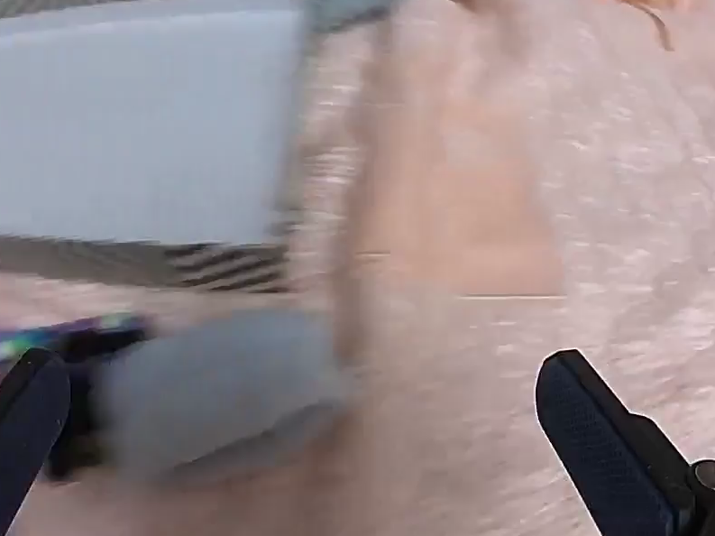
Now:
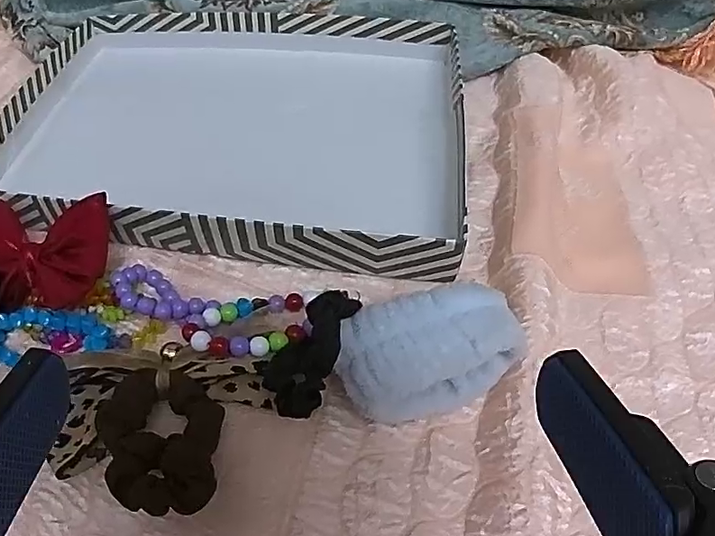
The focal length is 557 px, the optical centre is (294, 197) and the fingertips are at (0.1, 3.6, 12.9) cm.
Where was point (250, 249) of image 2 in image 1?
[53, 266]
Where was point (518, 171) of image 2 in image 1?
[380, 141]
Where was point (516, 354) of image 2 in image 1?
[333, 405]
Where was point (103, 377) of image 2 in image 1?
out of view
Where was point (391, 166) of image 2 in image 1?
[228, 146]
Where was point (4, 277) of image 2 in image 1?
out of view
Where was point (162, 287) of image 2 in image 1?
out of view
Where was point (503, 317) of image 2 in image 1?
[311, 357]
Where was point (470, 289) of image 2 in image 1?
[279, 313]
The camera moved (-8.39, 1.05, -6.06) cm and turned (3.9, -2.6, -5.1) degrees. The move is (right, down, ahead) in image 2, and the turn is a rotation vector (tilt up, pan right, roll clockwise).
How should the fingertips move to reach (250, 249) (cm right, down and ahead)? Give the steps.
Same point in image 1: (53, 266)
Lens distortion: too large to triangulate
Depth by eye ≈ 30.5 cm
Right of the camera = (x - centre x) * depth / focal length = (250 - 294) * 30.5 / 557 = -2.4 cm
Down from the camera = (y - centre y) * depth / focal length = (249 - 197) * 30.5 / 557 = 2.8 cm
Offset = (right, down, depth) - fingertips = (-2.4, 2.8, 30.5) - (0.1, 3.6, 12.9) = (-2.5, -0.8, 17.6) cm
Between the fingers? no
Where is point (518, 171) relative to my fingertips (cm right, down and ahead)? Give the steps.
Same point in image 1: (380, 141)
Lens distortion: too large to triangulate
Depth by eye ≈ 32.7 cm
Right of the camera ≈ 14.0 cm
Down from the camera ≈ -1.6 cm
Offset = (right, down, depth) - fingertips = (14.0, -1.6, 32.7) - (0.1, 3.6, 12.9) = (13.9, -5.2, 19.8) cm
Between the fingers? no
